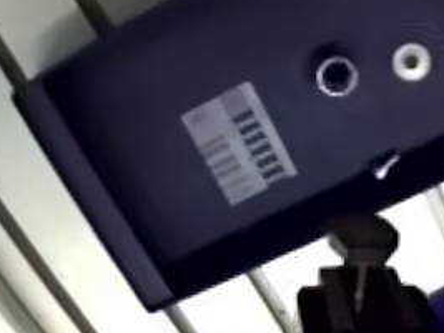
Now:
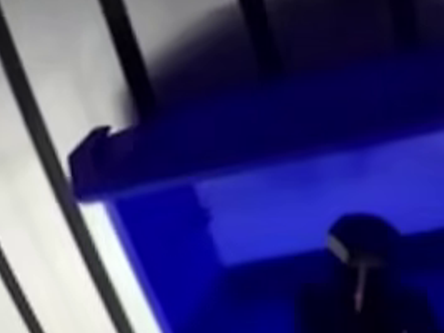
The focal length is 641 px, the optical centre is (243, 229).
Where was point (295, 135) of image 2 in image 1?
out of view
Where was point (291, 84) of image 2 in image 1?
out of view
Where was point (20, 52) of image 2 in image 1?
out of view
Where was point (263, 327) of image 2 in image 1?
out of view
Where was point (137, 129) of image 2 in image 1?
out of view
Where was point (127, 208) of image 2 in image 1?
out of view
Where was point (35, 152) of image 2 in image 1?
out of view
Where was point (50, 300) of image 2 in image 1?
out of view
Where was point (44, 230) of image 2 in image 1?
out of view
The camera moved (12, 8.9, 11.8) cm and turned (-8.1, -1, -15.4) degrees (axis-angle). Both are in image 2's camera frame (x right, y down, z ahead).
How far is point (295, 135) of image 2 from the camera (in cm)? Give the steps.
Match in image 1: out of view, so can't triangulate
Depth: about 16.8 cm
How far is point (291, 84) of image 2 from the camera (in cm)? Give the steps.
Match in image 1: out of view, so can't triangulate
Depth: about 21.1 cm
